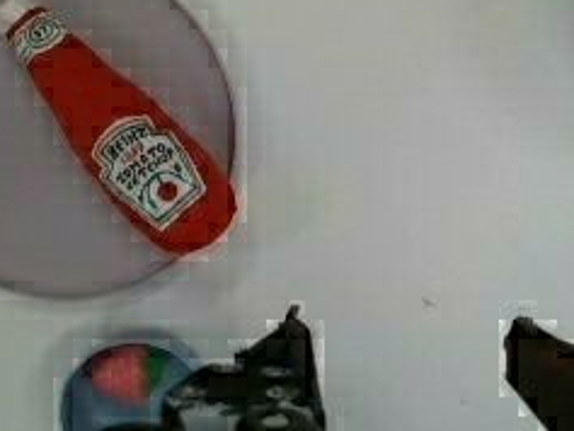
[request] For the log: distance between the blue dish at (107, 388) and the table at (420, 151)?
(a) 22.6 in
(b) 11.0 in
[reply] b
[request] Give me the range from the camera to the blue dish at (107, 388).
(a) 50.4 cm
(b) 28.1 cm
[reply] a
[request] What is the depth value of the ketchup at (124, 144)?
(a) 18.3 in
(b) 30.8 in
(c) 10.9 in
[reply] a
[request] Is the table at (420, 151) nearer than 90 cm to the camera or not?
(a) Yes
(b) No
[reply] a
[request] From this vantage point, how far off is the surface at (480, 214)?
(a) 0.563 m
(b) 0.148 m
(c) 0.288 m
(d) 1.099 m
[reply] a
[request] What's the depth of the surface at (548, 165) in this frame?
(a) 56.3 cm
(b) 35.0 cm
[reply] a
